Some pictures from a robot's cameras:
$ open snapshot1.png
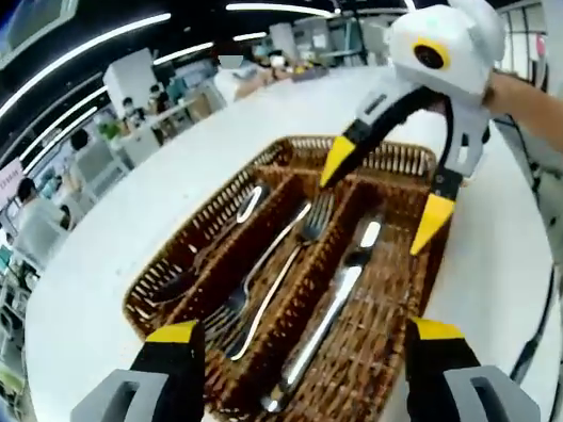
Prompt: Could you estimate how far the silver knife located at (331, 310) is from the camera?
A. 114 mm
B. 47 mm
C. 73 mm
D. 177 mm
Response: D

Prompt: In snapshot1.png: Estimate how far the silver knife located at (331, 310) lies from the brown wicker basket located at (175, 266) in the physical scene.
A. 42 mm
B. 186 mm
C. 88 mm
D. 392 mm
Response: B

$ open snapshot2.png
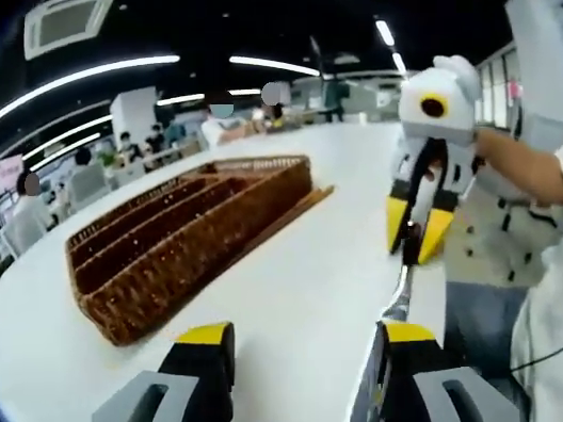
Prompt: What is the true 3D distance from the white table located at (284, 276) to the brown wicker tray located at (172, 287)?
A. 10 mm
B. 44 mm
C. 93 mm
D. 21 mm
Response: C

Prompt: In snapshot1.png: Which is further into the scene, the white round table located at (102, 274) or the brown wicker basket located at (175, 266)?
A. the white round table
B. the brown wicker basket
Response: A

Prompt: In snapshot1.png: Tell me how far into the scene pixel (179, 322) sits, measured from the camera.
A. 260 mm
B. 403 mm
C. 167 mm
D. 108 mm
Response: C

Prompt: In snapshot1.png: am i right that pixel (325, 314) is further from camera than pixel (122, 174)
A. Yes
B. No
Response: B

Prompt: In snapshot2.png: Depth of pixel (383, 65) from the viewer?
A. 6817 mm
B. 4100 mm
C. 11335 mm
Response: B

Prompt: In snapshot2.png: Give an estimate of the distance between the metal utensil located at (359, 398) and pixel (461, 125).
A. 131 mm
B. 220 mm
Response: B

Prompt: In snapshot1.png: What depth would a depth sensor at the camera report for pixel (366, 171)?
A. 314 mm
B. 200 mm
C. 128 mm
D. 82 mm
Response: A

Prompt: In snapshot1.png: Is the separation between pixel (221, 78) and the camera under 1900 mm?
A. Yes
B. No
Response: A

